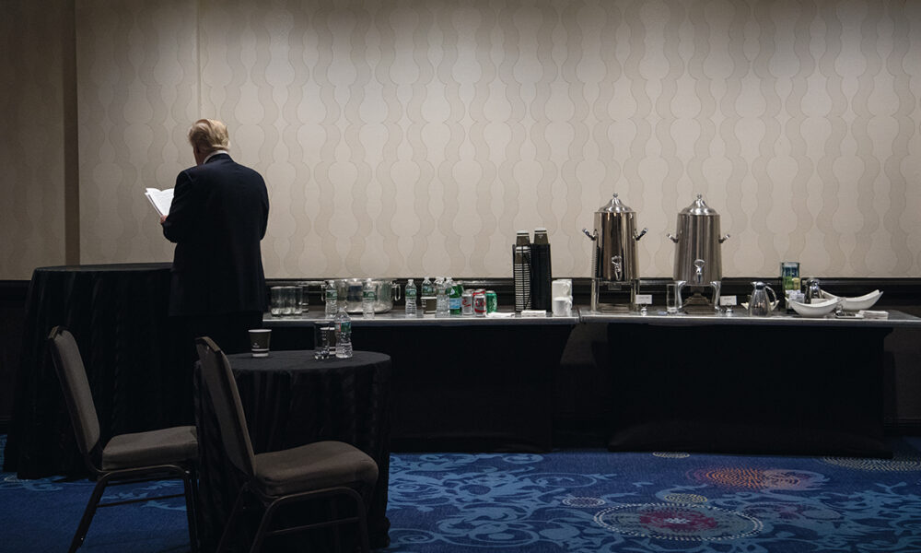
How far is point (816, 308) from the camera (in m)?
4.730
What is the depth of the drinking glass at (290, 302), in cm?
508.6
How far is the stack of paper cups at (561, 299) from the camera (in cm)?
496.9
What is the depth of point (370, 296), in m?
5.051
